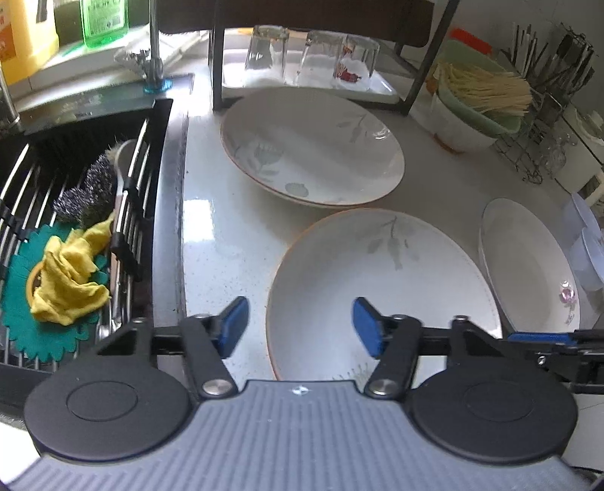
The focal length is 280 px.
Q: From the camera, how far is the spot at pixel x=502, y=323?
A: 19.8 centimeters
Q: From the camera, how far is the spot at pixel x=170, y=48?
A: 33.5 centimeters
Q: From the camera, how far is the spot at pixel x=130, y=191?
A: 25.0 centimeters
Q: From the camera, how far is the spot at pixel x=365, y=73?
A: 38.0 centimeters
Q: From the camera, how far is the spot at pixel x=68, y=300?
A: 21.1 centimeters
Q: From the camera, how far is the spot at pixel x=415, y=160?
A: 33.4 centimeters
